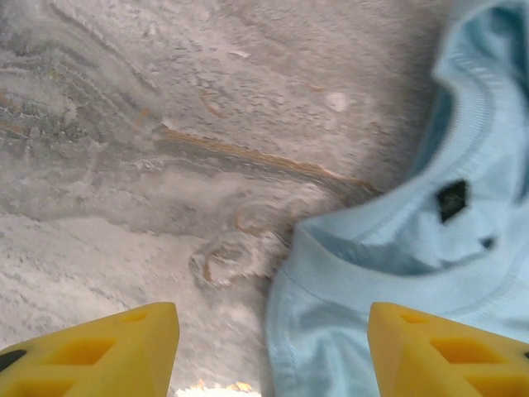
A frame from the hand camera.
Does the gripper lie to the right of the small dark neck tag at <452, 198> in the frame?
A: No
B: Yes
A
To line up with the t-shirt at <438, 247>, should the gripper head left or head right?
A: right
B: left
A
